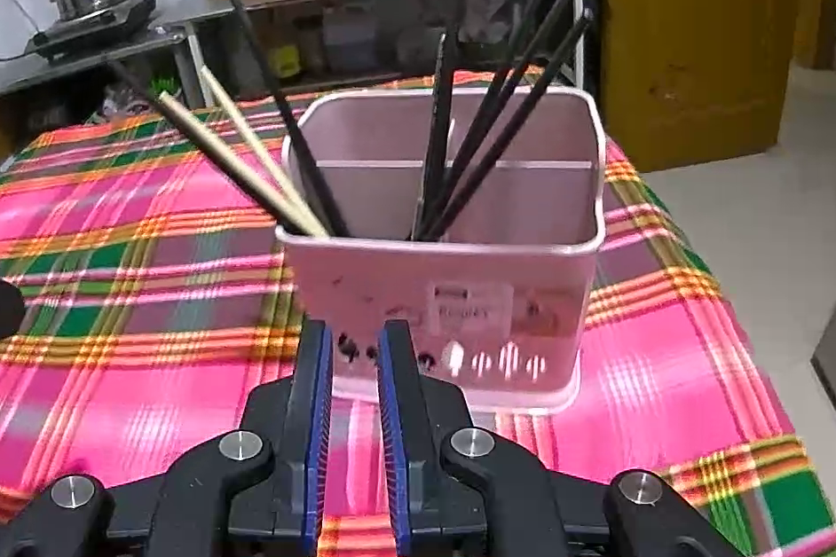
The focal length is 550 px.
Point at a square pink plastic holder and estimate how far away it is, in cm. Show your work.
Position in the image: (493, 300)
Edges: (284, 249), (598, 249)
Apparent size = 598 − 284 = 314 px
Physical size ≈ 13.6 cm
Distance from the camera = focal length × physical size ÷ apparent size = 550 × 13.6 ÷ 314 = 23.8 cm
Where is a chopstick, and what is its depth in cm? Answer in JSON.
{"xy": [311, 171], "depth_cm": 27.1}
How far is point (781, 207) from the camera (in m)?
1.360
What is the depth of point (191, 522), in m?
0.061
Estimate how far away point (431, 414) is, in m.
0.089
